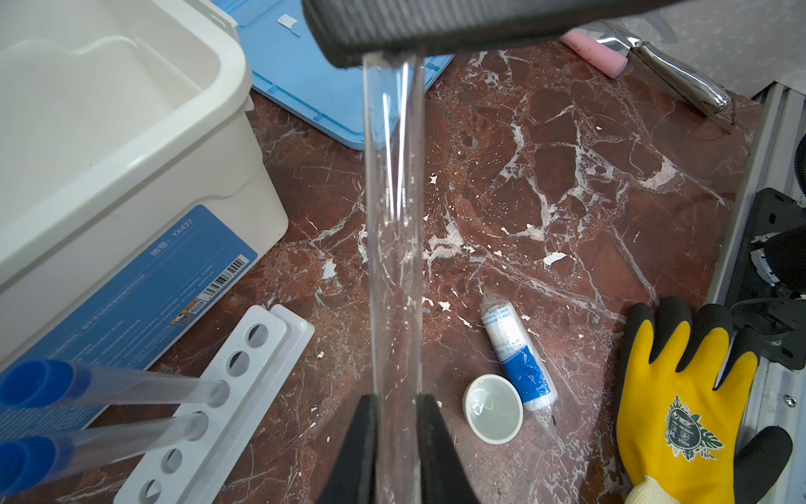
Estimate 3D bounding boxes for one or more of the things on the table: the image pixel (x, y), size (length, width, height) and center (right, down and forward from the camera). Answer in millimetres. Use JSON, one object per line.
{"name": "small white cup", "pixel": [493, 408], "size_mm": [44, 43, 35], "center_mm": [72, 122, 240]}

